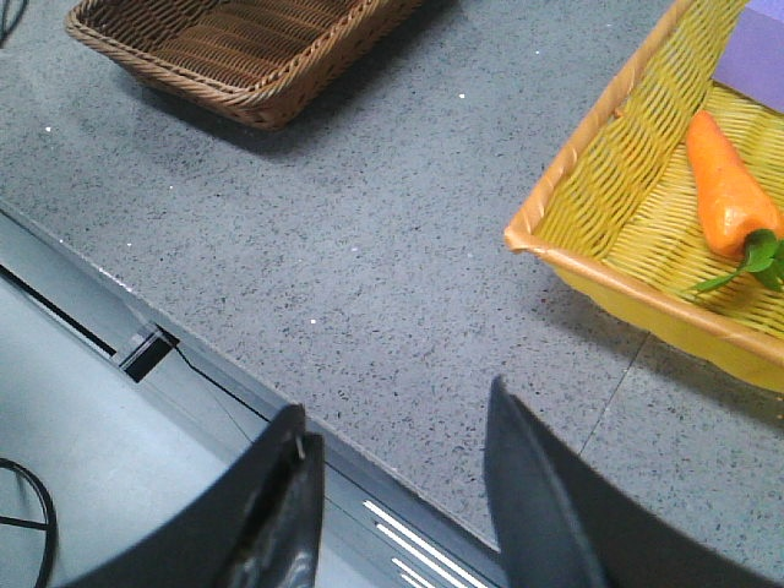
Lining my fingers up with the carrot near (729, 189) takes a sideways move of 19.1 cm to the right.
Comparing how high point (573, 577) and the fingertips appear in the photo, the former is lower.
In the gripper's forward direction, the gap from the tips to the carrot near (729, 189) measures 24.9 cm.
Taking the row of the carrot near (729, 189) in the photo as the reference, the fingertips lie below it.
